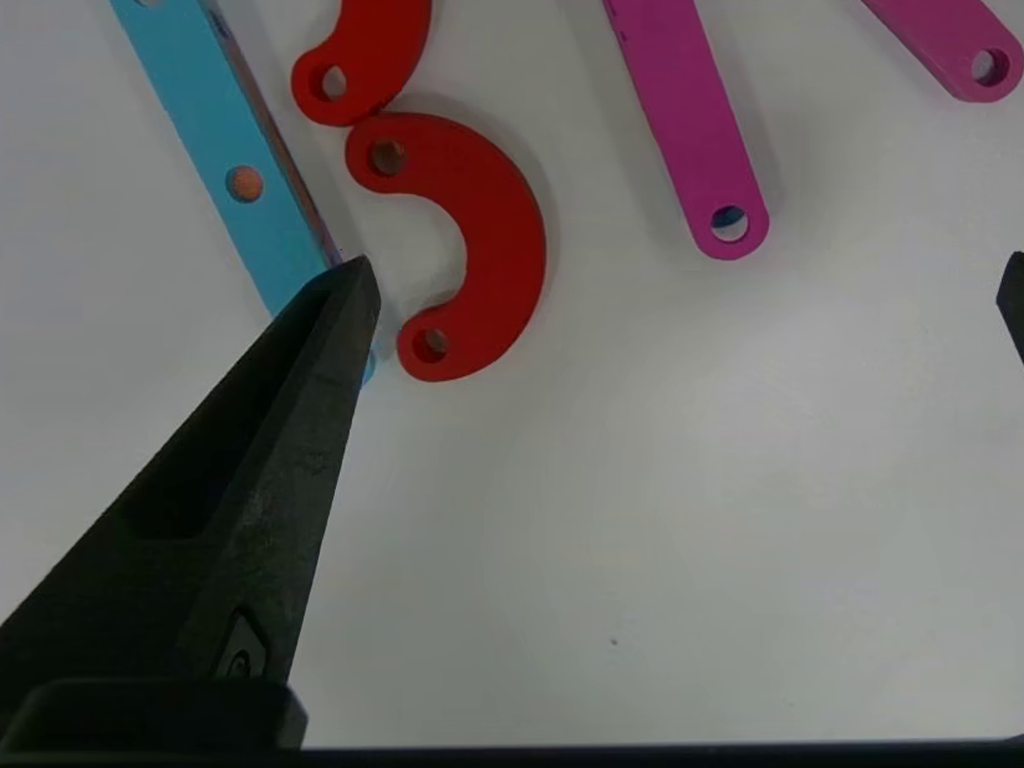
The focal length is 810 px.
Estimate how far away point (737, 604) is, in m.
0.24
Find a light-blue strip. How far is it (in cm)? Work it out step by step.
Pixel: (219, 135)
Edge pixels: (179, 139), (261, 97)
Size in pixels = √((261 - 179)² + (139 - 97)²) = 92 px
Actual size ≈ 2.3 cm
Distance = focal length · actual size / size in pixels = 810 · 2.3 / 92 = 20.2 cm
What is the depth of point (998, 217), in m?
0.21
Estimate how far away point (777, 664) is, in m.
0.25
